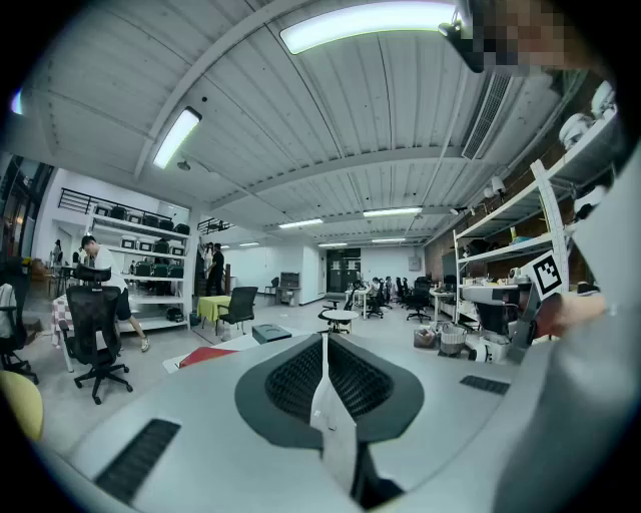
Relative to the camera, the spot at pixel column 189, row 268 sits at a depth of 8.7 feet.
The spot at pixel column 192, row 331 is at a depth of 7.4 feet.
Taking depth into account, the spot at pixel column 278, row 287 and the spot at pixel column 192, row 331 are 12.1 feet apart.
